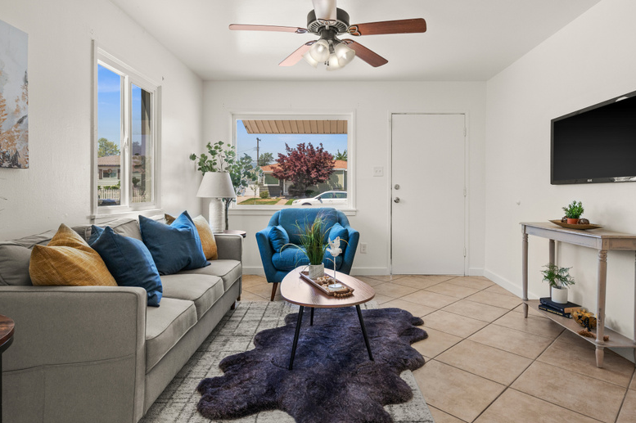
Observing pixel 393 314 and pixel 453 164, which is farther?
pixel 453 164

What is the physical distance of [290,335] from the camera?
111 inches

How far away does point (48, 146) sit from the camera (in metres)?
2.25

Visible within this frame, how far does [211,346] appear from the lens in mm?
2668

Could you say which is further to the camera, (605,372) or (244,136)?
(244,136)

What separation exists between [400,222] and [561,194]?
6.33ft

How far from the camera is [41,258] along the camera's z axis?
168cm

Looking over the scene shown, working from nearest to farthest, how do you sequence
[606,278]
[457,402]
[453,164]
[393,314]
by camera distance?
[457,402] → [606,278] → [393,314] → [453,164]

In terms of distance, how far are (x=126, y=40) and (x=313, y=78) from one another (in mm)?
2193

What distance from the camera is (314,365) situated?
2.35 m

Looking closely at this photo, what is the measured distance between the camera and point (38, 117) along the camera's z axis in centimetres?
216

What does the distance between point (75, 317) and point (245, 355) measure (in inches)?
45.0

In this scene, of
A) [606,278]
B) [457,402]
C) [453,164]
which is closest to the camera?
[457,402]

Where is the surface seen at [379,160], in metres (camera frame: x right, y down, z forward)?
(0.77, -0.64, 4.71)

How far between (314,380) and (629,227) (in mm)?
2194

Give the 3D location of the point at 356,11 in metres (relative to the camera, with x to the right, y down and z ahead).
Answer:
(0.29, -1.51, 2.78)

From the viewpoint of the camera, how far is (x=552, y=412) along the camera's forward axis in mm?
1892

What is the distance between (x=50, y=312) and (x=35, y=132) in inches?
43.8

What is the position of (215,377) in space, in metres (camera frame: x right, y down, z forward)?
(-0.57, 0.92, 2.23)

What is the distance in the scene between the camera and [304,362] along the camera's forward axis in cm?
240

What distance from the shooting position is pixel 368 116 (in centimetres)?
468

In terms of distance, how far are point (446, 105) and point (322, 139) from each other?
1606 millimetres

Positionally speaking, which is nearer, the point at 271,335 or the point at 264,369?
the point at 264,369
